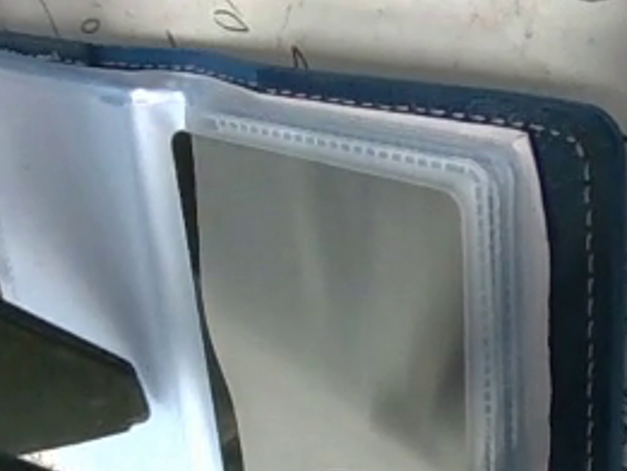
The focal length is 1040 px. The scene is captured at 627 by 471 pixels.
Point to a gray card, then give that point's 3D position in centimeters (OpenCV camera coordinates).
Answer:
[342, 320], at (0.5, 1.3, 15.2)

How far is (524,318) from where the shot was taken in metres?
0.130

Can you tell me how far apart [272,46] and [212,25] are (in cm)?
1.4

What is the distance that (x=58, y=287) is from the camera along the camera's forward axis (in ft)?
0.697

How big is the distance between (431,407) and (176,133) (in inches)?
2.33

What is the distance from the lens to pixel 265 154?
0.152 m

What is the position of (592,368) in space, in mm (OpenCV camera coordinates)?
(36, 17, 129)

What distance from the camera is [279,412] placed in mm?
172

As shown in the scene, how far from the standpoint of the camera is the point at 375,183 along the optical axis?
5.44 inches

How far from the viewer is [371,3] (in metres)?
0.145

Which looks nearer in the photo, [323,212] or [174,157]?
[323,212]

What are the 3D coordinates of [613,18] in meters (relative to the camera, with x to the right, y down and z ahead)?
(0.034, -0.024, 0.119)

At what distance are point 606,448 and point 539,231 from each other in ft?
0.104

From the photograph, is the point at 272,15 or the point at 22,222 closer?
the point at 272,15

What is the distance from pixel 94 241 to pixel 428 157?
85 millimetres

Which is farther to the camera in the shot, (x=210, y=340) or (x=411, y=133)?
(x=210, y=340)

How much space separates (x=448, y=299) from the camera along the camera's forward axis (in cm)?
13.5

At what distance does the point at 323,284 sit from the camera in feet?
0.502
